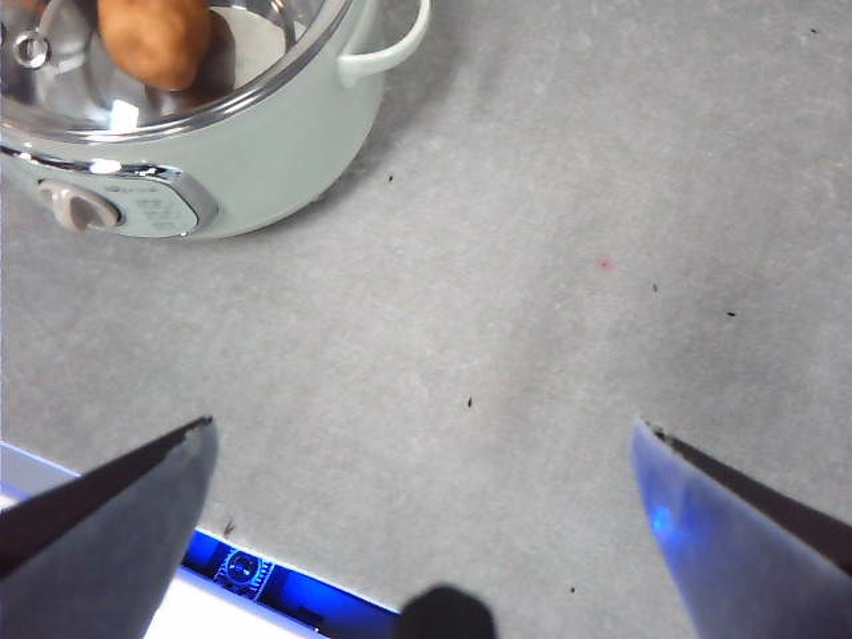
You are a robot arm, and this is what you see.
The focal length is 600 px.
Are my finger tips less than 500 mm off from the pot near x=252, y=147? Yes.
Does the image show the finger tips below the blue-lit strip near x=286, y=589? No.
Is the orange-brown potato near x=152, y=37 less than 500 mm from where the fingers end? Yes.
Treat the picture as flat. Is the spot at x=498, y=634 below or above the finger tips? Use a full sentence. The spot at x=498, y=634 appears below the finger tips in the picture.
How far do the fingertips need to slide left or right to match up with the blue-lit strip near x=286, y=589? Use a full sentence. The left-right offset of the blue-lit strip near x=286, y=589 with respect to the end effector is 13 mm left.
